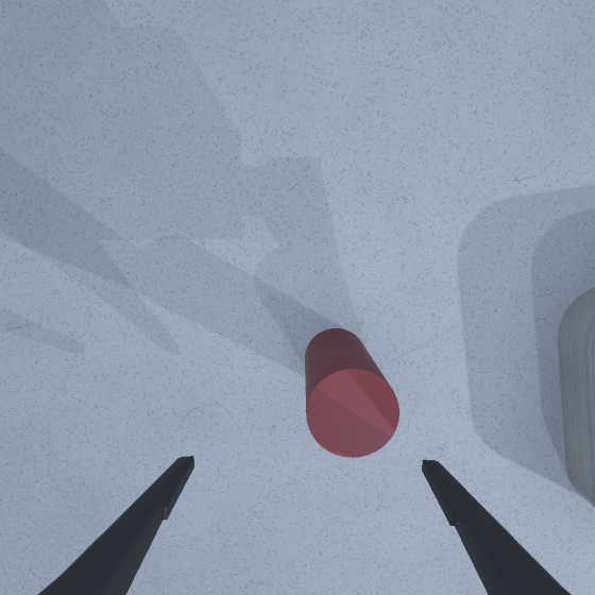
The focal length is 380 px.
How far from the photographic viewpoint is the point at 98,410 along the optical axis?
21.0cm

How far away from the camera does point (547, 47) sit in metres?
0.184

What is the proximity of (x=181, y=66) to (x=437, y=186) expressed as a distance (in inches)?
5.60

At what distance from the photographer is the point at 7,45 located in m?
0.187

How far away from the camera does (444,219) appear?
19.4 cm

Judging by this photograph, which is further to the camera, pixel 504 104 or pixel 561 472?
pixel 561 472

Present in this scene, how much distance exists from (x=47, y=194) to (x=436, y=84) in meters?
0.206

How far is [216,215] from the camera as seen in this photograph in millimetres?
196

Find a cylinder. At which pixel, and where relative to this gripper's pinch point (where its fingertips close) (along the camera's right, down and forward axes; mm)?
(347,395), offset (14, -32, -18)

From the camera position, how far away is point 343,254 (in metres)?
0.197

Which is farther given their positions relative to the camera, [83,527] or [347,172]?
[83,527]

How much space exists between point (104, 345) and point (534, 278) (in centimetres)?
23.3

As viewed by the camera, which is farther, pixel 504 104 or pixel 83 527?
pixel 83 527

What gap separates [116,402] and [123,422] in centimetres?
1.2

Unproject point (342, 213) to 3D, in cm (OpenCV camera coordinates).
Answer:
(2.3, -4.4, 19.5)

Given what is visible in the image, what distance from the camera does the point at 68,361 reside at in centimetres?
20.7

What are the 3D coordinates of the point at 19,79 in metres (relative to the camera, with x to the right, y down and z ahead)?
(-0.140, -0.110, 0.189)

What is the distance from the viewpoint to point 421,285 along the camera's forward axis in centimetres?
19.9
